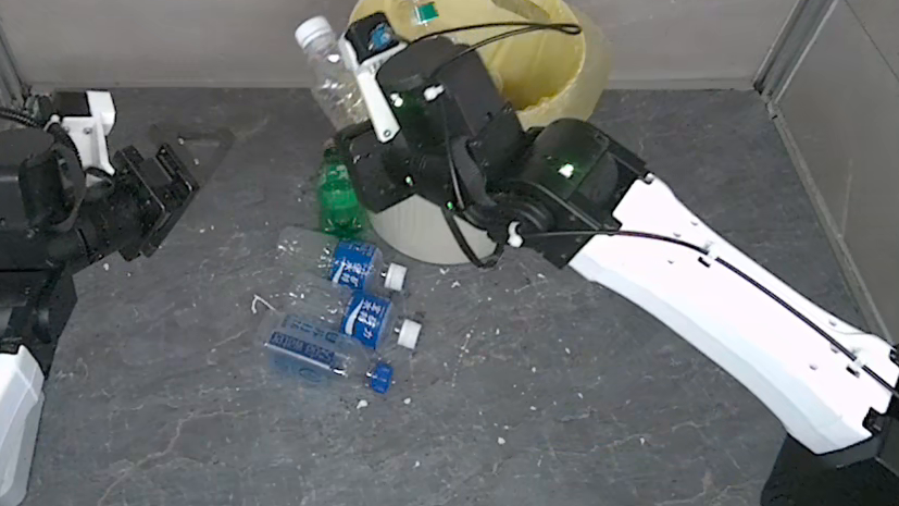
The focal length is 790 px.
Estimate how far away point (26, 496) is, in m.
0.841
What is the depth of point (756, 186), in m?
1.119
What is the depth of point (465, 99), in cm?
49.6
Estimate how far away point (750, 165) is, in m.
1.146
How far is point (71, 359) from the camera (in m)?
0.944
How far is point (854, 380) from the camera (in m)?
0.439
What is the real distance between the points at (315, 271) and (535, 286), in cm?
28.1
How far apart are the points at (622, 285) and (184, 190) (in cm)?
33.9
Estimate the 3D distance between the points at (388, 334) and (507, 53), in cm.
38.7
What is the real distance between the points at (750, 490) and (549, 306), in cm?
28.7
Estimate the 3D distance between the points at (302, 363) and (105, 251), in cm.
33.4
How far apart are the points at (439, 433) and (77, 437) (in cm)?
40.6
